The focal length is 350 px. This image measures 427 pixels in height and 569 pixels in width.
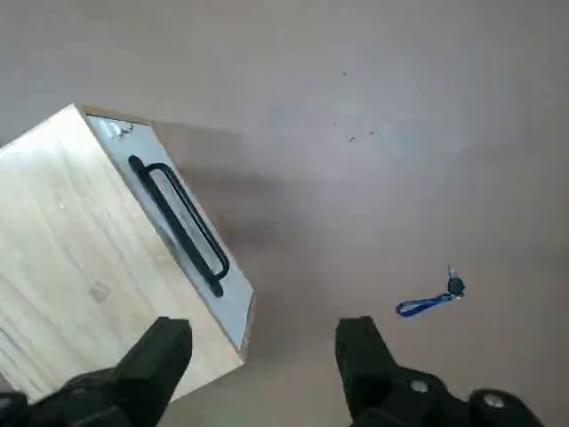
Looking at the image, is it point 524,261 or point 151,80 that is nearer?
point 151,80

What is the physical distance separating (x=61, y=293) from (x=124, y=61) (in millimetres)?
367

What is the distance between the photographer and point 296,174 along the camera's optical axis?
57.5 cm

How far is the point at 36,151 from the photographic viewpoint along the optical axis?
1.186 feet

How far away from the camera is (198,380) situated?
0.417 meters

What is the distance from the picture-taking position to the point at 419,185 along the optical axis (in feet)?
1.894

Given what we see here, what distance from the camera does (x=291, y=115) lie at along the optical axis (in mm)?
557

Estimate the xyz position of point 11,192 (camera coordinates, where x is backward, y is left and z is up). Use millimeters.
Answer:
(-369, 299, 27)

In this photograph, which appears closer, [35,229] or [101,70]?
[35,229]

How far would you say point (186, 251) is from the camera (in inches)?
16.60

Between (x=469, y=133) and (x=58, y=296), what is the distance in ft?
2.067

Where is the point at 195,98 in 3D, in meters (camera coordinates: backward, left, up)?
(-0.552, 0.148, 0.192)

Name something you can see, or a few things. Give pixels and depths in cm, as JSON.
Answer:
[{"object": "key", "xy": [456, 286], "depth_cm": 61.1}]

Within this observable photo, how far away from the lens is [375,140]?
1.849 ft

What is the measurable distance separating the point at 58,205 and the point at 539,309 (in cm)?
77.0

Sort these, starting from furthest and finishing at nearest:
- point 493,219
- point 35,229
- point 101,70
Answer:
point 493,219
point 101,70
point 35,229

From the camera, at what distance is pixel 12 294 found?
39.1 centimetres

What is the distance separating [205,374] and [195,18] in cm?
51.4
